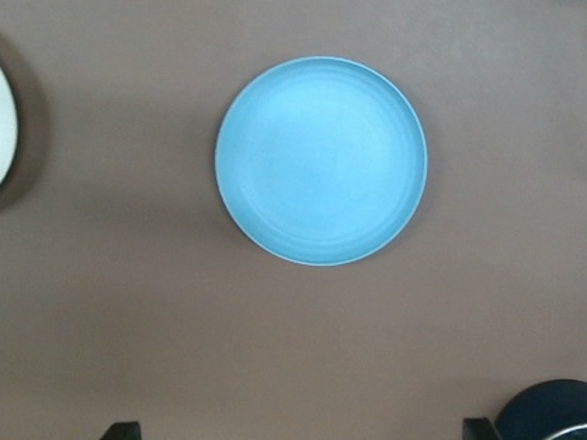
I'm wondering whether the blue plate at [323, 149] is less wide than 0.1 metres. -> Nope
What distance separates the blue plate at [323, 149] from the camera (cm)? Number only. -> 53.2
